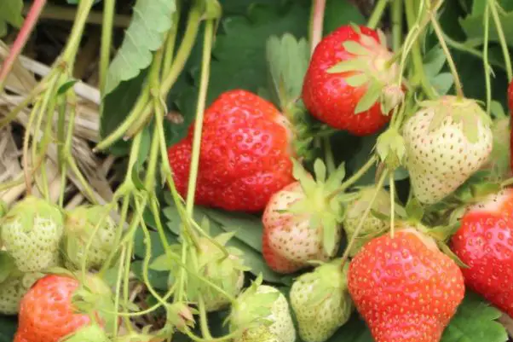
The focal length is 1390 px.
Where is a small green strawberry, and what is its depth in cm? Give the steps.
Location: (446, 146)
Edges: (419, 200), (468, 99)
Size in pixels = sqrt((468 - 419)^2 + (200 - 99)^2) = 112 px
Actual size ≈ 3.5 cm
Distance = focal length * actual size / size in pixels = 1390 * 3.5 / 112 = 43.4 cm
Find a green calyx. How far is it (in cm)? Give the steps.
Location: (320, 201)
Edges: (315, 160), (331, 254)
Size in pixels = sqrt((331 - 315)^2 + (254 - 160)^2) = 95 px
Actual size ≈ 3.2 cm
Distance = focal length * actual size / size in pixels = 1390 * 3.2 / 95 = 46.8 cm
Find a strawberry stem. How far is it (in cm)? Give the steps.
Location: (446, 53)
Edges: (430, 9), (463, 96)
Size in pixels = sqrt((463 - 430)^2 + (96 - 9)^2) = 93 px
Actual size ≈ 2.9 cm
Distance = focal length * actual size / size in pixels = 1390 * 2.9 / 93 = 43.3 cm
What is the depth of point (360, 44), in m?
0.472
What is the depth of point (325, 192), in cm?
46.8
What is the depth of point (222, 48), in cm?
53.3
